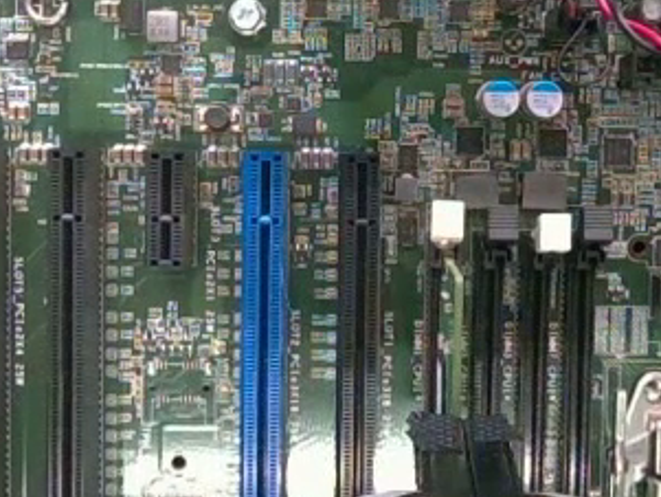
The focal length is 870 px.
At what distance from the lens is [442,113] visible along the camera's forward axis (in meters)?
0.190

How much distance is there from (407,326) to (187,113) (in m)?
0.068

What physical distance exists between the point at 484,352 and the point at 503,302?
1.2 centimetres

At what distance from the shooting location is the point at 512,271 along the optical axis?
191mm

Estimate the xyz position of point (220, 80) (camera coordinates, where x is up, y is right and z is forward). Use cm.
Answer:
(3.7, -2.4, 19.2)

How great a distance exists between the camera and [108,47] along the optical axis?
19.3 centimetres

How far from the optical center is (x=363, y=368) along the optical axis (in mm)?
196

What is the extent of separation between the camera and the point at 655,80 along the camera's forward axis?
0.186 metres

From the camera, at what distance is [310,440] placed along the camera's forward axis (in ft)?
0.656

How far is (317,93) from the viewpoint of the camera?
19.1 cm

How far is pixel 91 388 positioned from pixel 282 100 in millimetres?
76

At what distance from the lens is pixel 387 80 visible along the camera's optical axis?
0.624ft

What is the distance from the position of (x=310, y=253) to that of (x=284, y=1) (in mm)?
56

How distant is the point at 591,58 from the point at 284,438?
4.32 inches

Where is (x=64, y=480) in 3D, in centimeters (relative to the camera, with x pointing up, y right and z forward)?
(-5.0, -5.7, 20.1)

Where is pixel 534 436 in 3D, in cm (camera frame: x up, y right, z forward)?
(-4.2, 4.6, 19.5)

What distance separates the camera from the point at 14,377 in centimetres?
20.2
